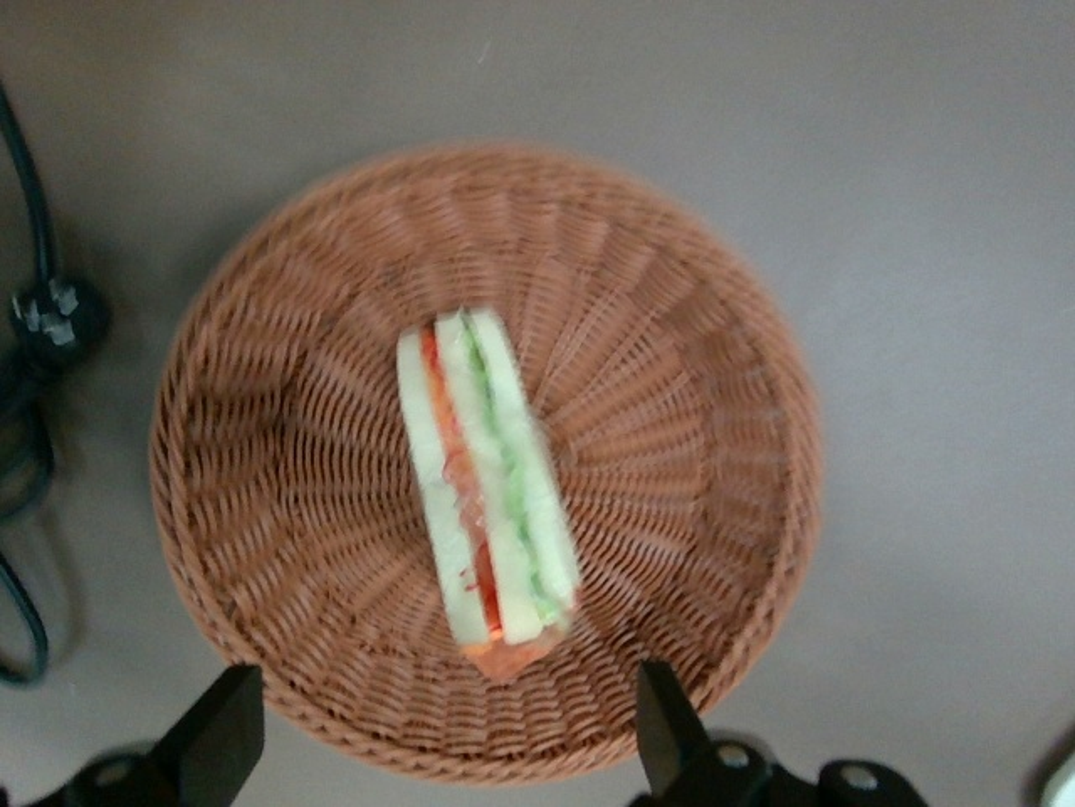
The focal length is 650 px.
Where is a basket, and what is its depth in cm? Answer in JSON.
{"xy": [665, 382], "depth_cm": 31.7}
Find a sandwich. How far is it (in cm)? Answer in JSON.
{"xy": [498, 528], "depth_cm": 25.5}
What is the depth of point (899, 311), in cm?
32.4
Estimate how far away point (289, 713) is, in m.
0.290
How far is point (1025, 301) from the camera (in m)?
0.324
